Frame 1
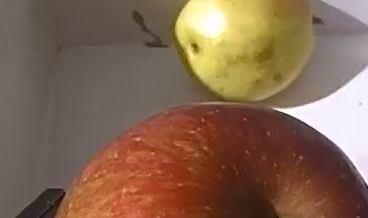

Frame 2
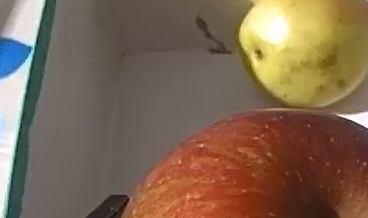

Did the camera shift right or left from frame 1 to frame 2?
Left.
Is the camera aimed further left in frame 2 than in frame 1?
Yes.
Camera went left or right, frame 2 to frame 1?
Right.
